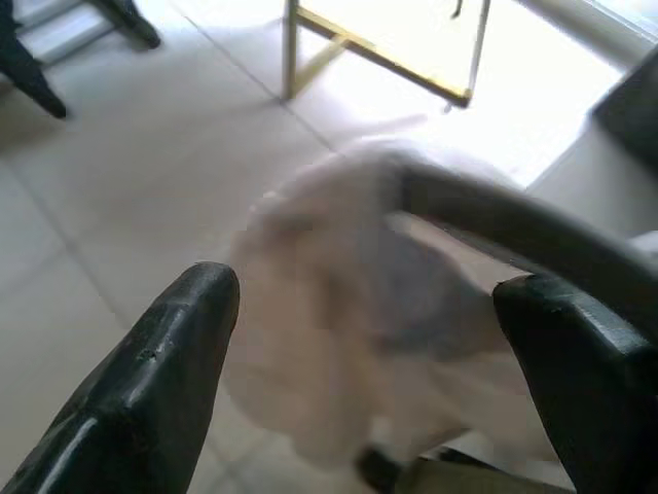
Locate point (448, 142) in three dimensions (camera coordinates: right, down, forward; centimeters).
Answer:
(25.6, -22.1, 87.6)

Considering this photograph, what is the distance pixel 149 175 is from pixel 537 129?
84.2 centimetres

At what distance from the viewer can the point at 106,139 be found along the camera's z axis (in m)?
0.883

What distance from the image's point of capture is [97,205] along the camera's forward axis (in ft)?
2.760

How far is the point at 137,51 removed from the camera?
3.161 feet

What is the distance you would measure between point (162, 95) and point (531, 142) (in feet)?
2.688

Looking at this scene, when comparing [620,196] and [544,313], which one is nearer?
[544,313]

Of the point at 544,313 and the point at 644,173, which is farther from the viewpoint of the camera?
the point at 644,173

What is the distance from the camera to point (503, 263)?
0.102 m

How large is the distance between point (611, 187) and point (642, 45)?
368mm

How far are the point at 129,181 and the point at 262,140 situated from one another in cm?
28.9

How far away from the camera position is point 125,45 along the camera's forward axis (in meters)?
0.972

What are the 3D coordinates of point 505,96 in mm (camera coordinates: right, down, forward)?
(403, -342, 931)

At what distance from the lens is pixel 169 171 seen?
0.855 m

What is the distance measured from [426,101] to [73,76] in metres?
0.807

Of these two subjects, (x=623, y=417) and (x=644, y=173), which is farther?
(x=644, y=173)

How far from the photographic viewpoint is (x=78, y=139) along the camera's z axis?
885 millimetres

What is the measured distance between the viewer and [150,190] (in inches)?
33.27

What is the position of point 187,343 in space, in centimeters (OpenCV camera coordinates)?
(-2.4, 1.7, 7.1)

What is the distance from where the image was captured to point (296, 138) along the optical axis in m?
0.879

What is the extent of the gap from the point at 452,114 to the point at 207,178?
0.550 m
